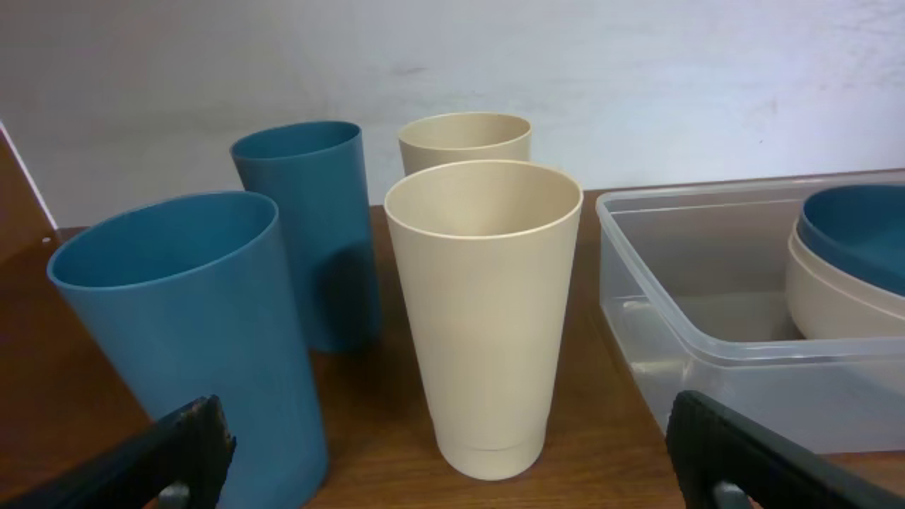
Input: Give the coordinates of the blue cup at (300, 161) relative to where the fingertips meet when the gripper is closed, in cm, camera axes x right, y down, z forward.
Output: (-9.4, -9.2, 18.9)
